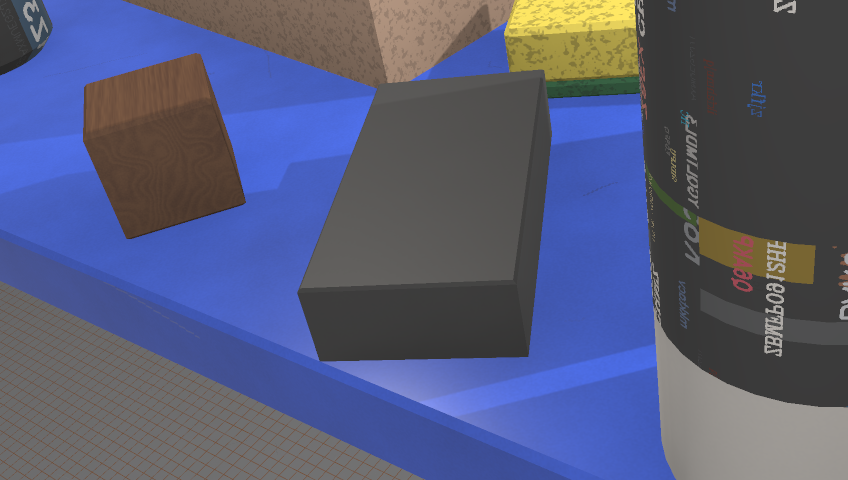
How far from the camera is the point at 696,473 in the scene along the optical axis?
0.197 m

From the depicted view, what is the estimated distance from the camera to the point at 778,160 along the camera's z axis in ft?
0.463

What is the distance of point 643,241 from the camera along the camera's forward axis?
0.274 meters

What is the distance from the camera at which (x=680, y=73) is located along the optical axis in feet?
0.479

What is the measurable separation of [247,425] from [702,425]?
1.367m

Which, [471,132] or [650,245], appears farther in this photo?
[471,132]

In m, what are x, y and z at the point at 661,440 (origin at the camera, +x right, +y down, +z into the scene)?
(0.052, 0.044, 0.217)

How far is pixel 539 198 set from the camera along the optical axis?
28.3cm

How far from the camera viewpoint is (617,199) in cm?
29.1

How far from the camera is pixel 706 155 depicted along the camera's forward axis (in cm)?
14.9

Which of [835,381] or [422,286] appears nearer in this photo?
[835,381]

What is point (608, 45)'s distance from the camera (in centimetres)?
32.8

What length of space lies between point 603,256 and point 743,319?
0.359 feet

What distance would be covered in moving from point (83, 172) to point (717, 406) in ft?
0.860

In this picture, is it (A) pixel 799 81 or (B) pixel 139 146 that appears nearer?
(A) pixel 799 81

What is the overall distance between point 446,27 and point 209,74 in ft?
0.341

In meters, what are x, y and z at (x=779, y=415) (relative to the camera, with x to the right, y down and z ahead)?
(0.061, 0.030, 0.171)
